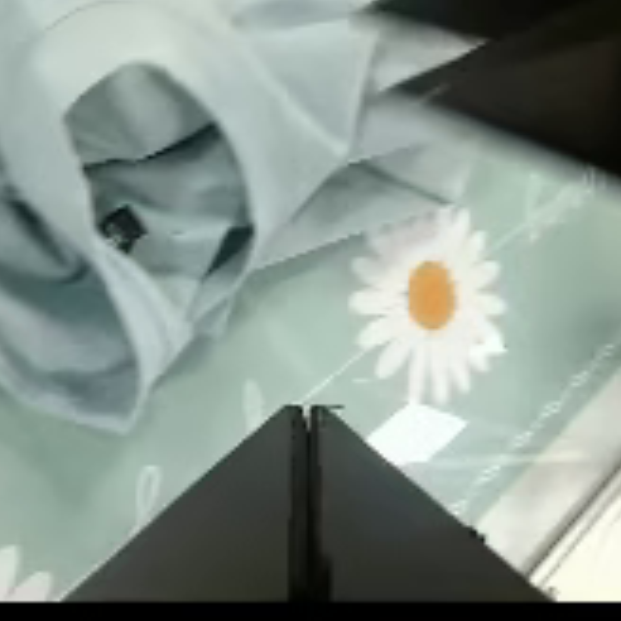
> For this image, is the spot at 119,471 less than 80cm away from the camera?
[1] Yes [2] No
1
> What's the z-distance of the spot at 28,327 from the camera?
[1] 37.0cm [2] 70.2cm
1
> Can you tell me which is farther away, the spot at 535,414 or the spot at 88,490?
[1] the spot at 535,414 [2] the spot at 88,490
1
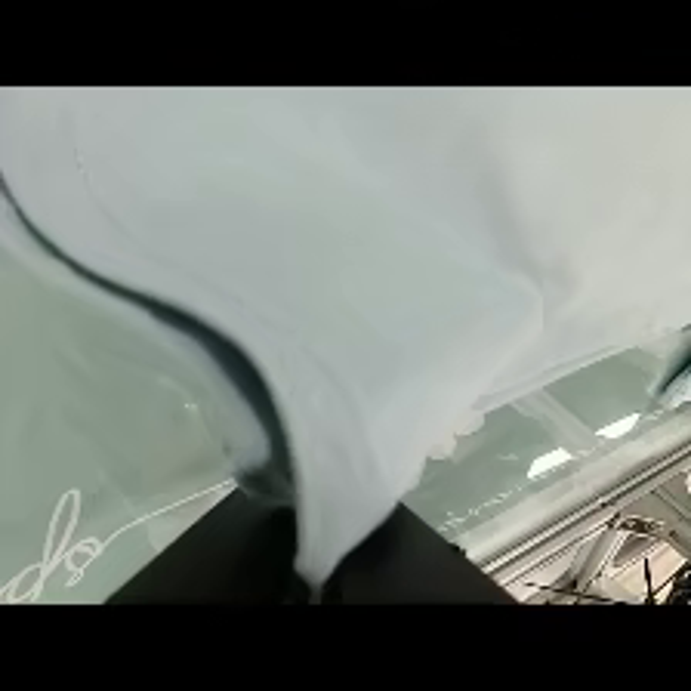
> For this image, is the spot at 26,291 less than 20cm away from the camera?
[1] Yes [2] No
1
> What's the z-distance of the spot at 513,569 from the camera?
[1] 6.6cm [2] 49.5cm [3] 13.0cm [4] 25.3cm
2
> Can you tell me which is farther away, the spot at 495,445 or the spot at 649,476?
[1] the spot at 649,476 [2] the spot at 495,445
1
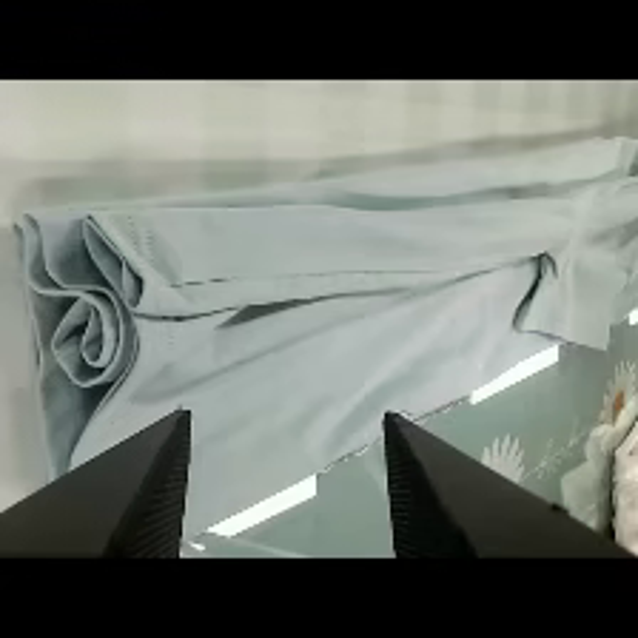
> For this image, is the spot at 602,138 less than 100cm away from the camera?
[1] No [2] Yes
2
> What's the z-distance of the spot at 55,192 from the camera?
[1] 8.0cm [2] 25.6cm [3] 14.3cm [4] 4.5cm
2
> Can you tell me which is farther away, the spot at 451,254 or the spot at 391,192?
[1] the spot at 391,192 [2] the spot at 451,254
2
